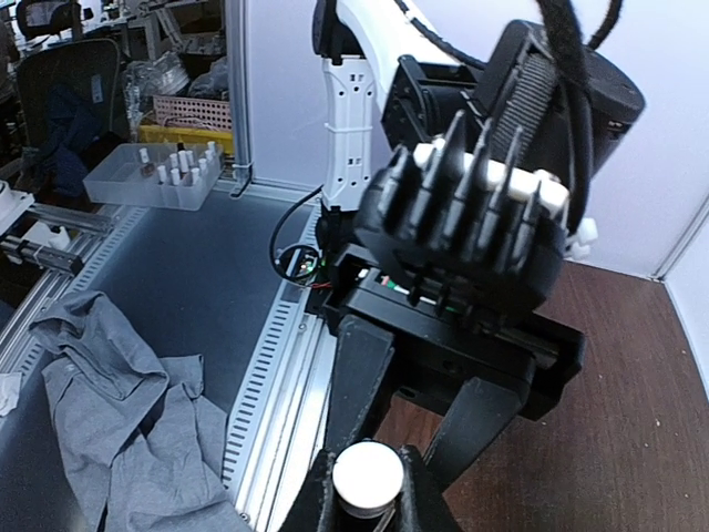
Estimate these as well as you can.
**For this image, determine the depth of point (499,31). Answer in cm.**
48.5 cm.

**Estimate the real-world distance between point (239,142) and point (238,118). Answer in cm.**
5.2 cm.

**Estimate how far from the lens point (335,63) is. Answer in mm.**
379 mm.

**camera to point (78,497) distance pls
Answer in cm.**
29.1 cm.

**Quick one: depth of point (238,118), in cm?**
65.5 cm.

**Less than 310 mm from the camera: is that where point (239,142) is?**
Nope.

